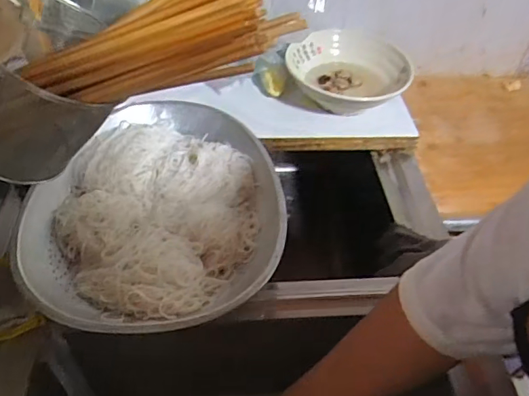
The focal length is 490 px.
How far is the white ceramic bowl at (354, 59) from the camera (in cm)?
79.2
